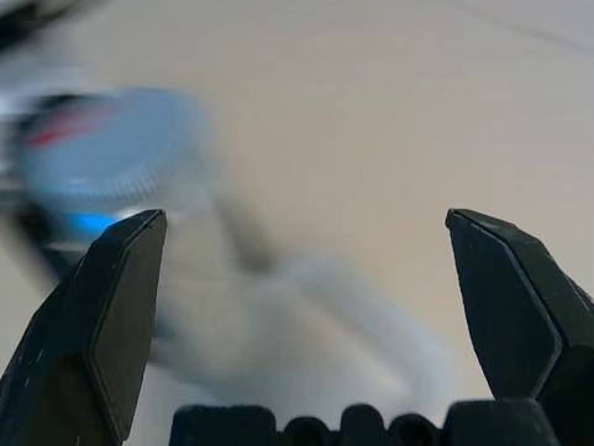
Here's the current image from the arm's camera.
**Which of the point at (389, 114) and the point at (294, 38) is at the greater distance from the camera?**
The point at (294, 38).

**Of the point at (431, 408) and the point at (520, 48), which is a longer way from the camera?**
The point at (520, 48).

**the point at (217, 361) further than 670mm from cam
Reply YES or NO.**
NO.

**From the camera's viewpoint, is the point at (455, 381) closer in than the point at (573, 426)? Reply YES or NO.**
NO.

